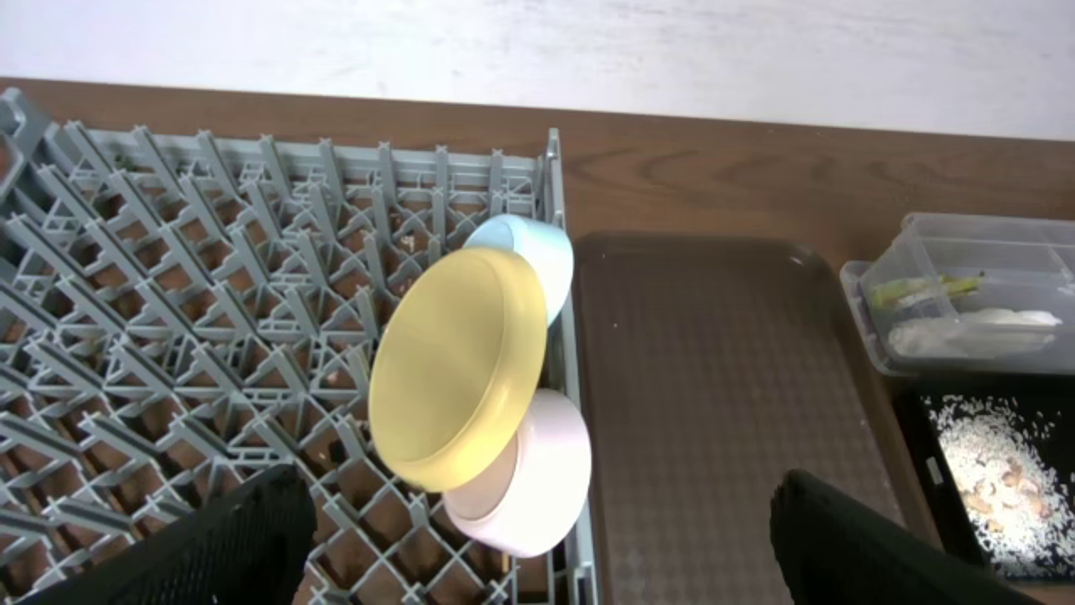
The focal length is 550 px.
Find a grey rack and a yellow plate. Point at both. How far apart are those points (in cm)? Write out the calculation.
Grey rack: pixel (214, 259), depth ≈ 51.8 cm
Yellow plate: pixel (461, 353), depth ≈ 36.3 cm
Gap across the image ≈ 27.0 cm
Depth gap = 51.8 − 36.3 = 15.5 cm
Straight-line distance = √(gap across the image² + depth gap²) = √(27.0² + 15.5²) = 31.1 cm
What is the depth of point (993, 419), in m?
0.54
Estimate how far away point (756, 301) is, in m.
0.58
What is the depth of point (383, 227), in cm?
52.8
